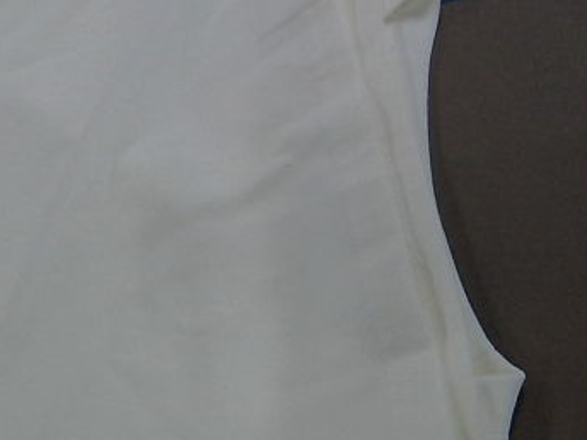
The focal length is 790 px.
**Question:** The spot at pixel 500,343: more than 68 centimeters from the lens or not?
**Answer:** no

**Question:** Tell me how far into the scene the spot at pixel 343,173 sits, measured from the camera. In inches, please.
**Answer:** 12.8 inches.

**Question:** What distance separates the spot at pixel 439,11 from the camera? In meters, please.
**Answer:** The spot at pixel 439,11 sits about 0.342 meters away.

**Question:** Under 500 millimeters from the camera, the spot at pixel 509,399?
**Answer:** yes

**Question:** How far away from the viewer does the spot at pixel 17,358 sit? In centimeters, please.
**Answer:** Close to 35.3 centimeters.

